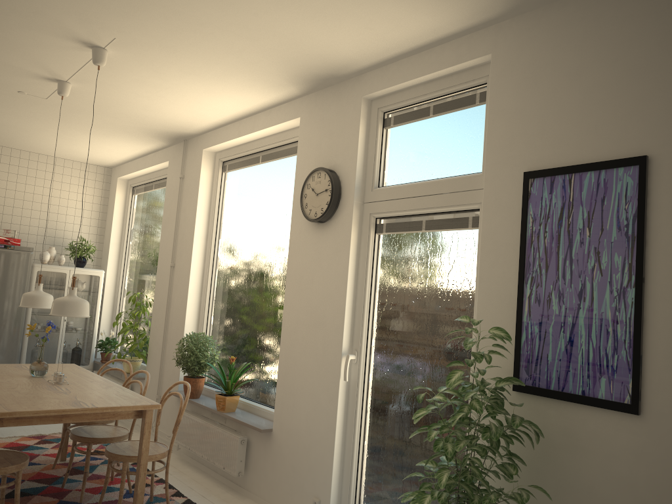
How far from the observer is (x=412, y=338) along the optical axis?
10.8 feet

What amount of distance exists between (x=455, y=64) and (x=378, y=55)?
20.3 inches

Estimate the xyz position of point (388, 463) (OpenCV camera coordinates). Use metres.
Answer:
(0.30, 1.23, 3.32)

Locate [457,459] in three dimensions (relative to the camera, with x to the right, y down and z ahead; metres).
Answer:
(0.52, 0.90, 2.48)

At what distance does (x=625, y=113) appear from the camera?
238cm

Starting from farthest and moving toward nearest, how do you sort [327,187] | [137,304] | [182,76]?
1. [137,304]
2. [182,76]
3. [327,187]

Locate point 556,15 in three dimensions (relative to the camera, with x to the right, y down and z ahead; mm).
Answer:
(1016, -1072, 2687)

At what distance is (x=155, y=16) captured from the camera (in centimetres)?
317

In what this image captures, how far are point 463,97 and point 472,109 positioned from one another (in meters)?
0.10

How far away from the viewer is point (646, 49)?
92.4 inches

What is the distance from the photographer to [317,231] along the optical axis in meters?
3.90

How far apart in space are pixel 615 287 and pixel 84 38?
323 cm

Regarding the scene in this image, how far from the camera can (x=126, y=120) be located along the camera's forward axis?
5.21 meters

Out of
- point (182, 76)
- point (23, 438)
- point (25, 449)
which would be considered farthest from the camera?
point (23, 438)

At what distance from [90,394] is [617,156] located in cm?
316

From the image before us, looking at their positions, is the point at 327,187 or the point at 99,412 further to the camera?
the point at 327,187

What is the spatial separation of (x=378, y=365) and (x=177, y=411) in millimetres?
2509

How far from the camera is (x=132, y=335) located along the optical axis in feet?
21.9

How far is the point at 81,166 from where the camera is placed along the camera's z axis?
7197mm

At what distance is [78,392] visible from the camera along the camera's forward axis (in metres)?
3.58

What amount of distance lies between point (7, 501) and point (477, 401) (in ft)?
10.3

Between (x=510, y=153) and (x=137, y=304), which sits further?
(x=137, y=304)

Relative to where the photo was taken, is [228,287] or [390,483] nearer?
[390,483]
